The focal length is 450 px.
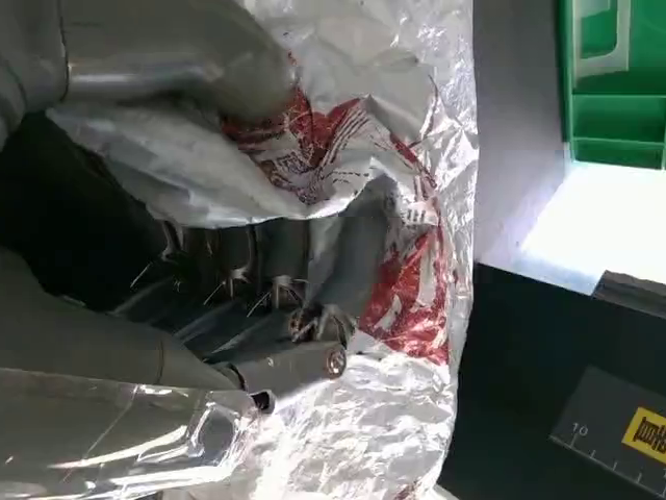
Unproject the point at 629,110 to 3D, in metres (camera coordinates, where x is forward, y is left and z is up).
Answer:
(0.435, -0.271, 0.128)

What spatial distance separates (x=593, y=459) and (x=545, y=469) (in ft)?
0.078

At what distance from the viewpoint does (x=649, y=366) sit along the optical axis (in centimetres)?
26.1

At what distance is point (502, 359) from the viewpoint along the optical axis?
0.966ft

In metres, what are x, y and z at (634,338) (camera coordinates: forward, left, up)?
(0.274, -0.175, -0.051)

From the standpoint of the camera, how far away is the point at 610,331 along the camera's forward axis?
0.282 meters

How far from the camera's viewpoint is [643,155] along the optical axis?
1.533ft

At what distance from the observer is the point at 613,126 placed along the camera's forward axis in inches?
17.87

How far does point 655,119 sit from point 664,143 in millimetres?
28

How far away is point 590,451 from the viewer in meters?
0.245

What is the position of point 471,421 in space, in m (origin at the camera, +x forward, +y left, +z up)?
(0.277, -0.083, -0.103)

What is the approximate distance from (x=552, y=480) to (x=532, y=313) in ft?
0.341

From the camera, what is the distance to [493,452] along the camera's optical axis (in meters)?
0.262

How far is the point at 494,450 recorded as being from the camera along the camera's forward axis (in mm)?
263

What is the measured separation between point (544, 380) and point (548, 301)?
57 mm

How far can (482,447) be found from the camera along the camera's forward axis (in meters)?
0.267
